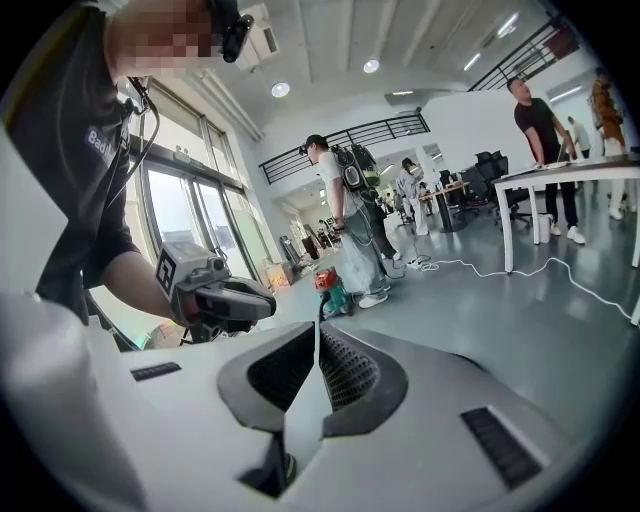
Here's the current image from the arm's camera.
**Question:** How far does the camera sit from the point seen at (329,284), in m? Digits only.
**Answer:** 1.40

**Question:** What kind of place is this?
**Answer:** It is a bright, open indoor workspace with a grey floor and large windows.

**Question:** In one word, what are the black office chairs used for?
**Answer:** Sitting

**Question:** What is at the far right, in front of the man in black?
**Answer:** It is a table with white legs.

